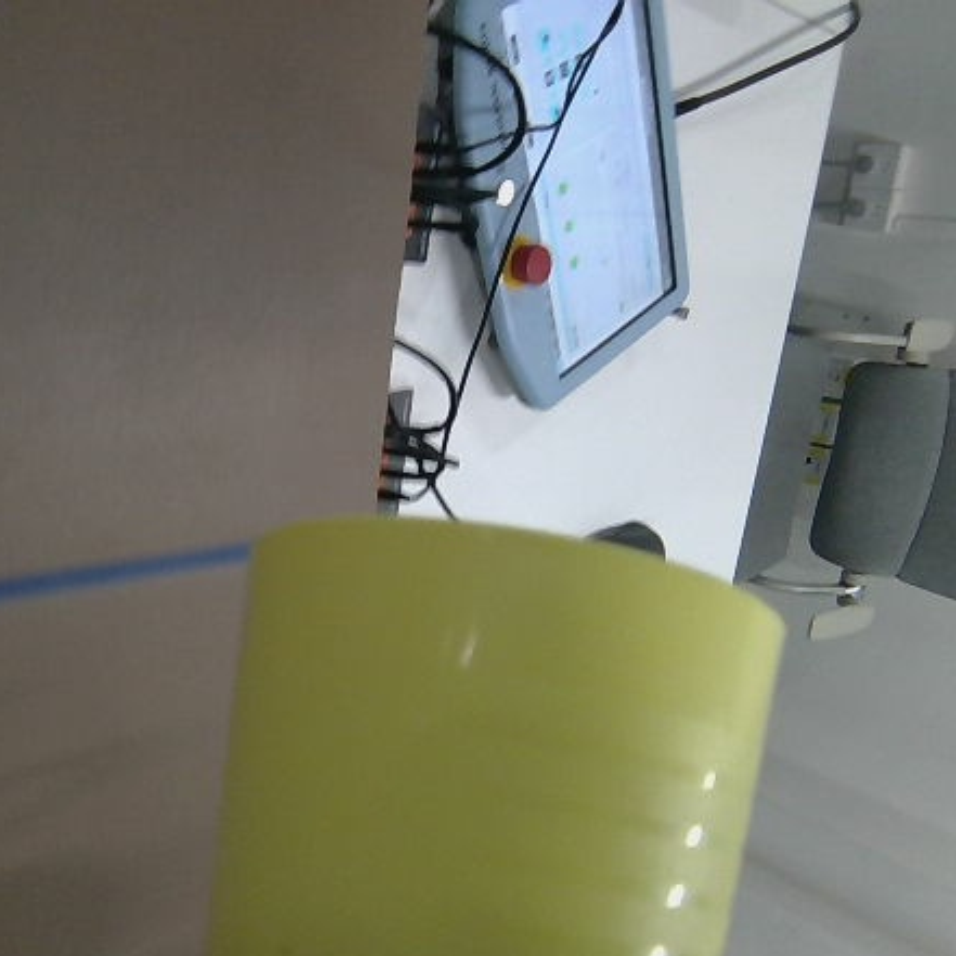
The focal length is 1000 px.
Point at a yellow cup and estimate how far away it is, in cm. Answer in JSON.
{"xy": [495, 753], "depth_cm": 11.2}
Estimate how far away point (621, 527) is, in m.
0.925
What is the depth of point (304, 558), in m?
0.128
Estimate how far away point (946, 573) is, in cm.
190.9
